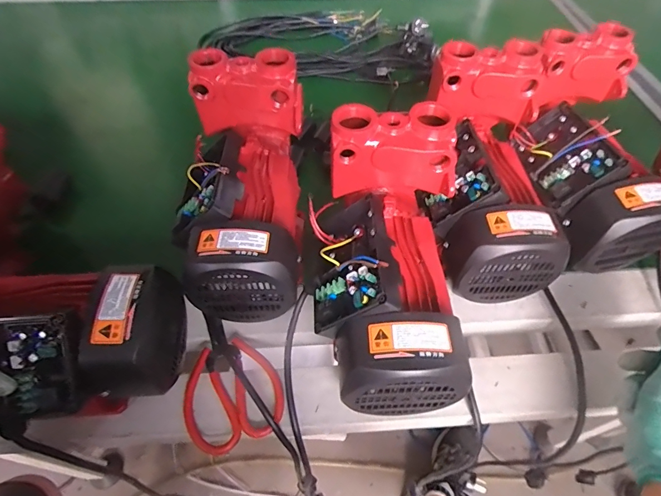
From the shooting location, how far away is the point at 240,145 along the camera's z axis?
0.45m

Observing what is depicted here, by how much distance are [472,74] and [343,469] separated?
3.157ft

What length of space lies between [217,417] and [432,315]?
0.817 ft

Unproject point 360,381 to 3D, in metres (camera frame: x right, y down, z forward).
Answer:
(0.025, 0.110, 0.324)

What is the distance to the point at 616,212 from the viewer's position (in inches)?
16.67

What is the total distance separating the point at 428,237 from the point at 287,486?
2.854 ft

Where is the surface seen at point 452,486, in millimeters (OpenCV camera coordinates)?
(275, 539, 887)

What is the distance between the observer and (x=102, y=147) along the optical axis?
74.3cm

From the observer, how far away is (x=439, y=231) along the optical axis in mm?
440

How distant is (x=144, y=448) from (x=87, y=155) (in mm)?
770

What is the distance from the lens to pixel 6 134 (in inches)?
17.17

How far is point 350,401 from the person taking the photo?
0.35 metres

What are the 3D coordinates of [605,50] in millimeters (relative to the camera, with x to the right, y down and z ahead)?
(329, -237, 470)

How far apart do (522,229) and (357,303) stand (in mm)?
188

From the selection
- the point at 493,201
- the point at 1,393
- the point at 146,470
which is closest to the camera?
the point at 1,393

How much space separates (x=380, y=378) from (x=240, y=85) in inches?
13.25

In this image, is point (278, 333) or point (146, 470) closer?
point (278, 333)

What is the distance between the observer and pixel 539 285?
0.44 metres

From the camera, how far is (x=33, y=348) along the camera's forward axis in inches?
12.20

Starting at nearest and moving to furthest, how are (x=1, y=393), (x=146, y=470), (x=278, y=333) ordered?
1. (x=1, y=393)
2. (x=278, y=333)
3. (x=146, y=470)

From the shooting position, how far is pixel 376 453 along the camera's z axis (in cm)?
102.5

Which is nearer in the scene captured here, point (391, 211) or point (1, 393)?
point (1, 393)

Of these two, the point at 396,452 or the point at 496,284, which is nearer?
the point at 496,284
